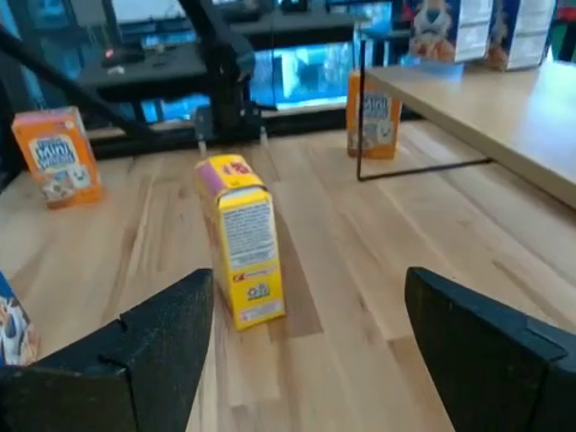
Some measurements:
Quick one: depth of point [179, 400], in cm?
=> 8.0 cm.
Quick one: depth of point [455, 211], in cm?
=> 45.9 cm.
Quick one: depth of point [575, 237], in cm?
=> 40.3 cm.
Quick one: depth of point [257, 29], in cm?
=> 102.5 cm.
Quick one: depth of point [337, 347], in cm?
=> 30.3 cm.
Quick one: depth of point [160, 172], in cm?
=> 60.6 cm.
